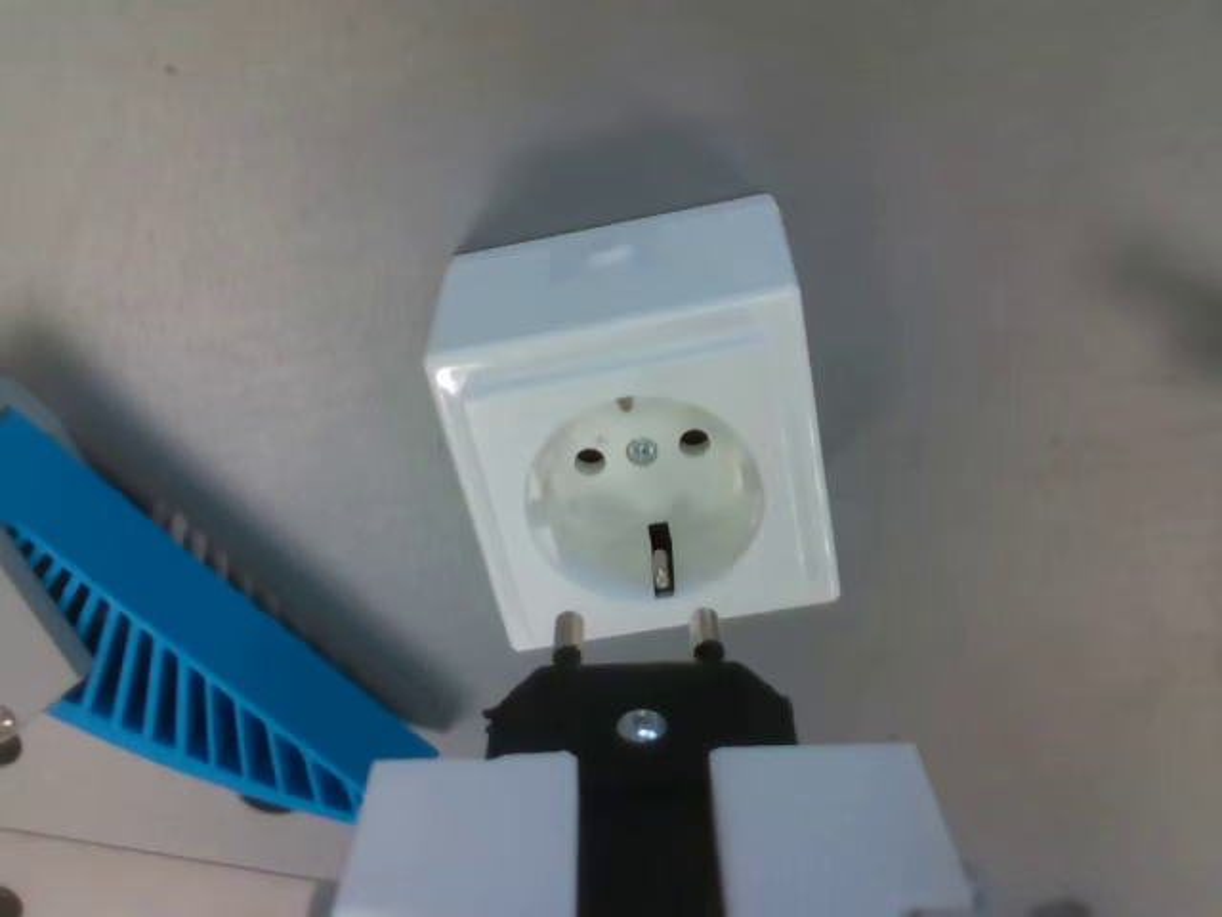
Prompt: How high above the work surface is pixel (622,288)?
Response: 3.4 centimetres

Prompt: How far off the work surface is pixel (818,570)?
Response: 5.0 centimetres

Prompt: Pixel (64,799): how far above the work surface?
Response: 0.0 centimetres

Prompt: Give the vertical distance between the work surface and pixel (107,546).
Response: 2.4 centimetres

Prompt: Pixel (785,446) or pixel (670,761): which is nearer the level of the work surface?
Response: Pixel (785,446)

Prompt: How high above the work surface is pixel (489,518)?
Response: 5.0 centimetres

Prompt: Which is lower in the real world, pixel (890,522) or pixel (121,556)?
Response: Pixel (890,522)

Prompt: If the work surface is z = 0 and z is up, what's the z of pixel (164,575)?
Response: 2.0 centimetres

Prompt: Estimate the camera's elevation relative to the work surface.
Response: 21.6 centimetres

